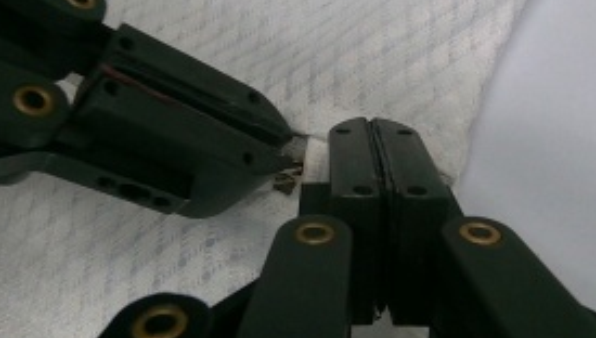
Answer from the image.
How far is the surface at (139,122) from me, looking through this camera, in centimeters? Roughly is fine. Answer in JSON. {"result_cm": 8}
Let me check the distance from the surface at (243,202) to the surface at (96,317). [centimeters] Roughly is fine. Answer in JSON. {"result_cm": 4}
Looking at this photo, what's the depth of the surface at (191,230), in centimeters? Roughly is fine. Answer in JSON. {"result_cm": 12}
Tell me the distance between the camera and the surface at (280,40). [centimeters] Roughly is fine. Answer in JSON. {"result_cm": 14}
